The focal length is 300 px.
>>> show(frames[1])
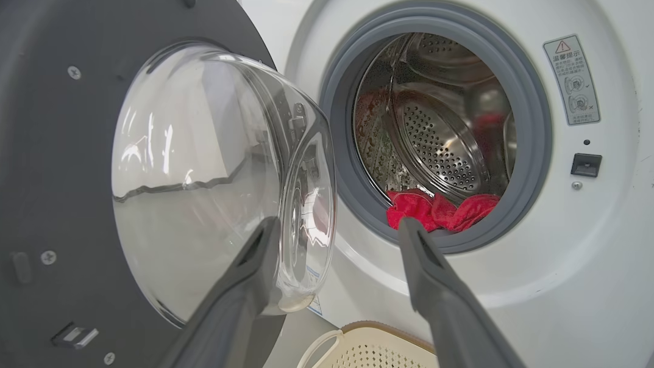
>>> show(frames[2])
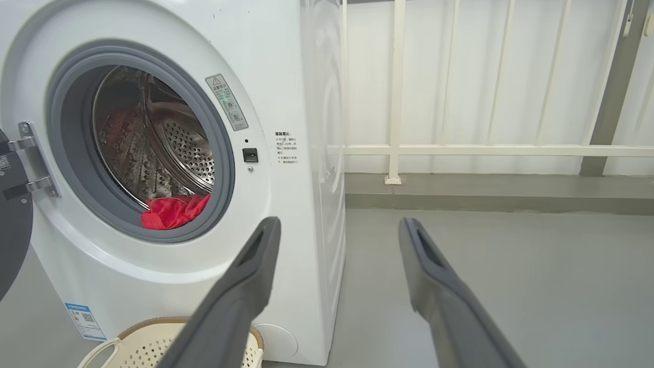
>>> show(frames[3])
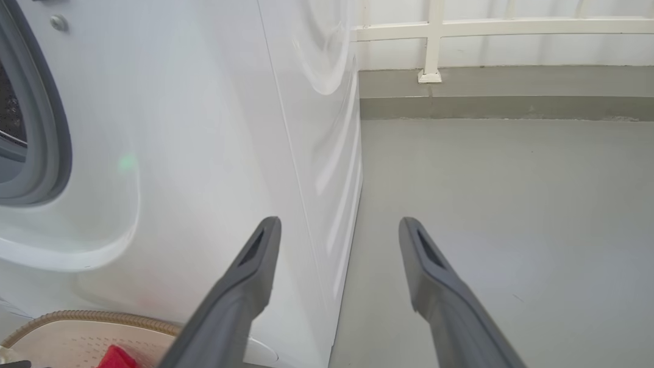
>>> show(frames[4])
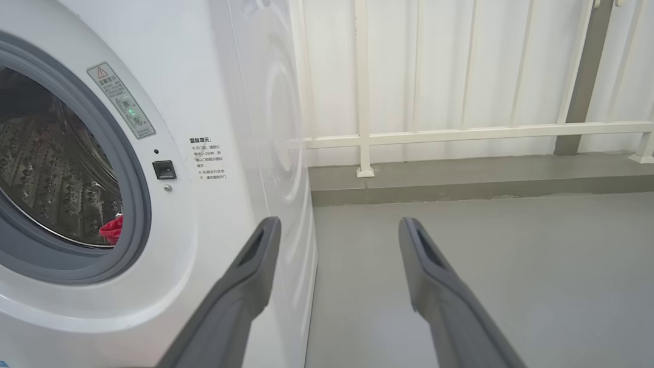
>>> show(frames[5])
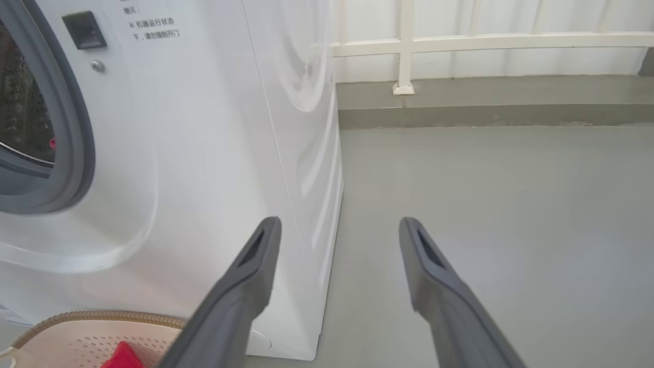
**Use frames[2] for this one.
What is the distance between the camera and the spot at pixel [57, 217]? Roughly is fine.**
22 inches

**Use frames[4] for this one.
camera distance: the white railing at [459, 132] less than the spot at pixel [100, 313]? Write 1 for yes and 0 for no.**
0

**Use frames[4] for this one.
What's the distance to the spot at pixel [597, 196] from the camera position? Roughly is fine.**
39 inches

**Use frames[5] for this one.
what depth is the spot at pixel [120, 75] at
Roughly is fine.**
8 inches

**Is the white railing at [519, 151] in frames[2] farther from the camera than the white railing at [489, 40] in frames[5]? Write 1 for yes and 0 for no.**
1

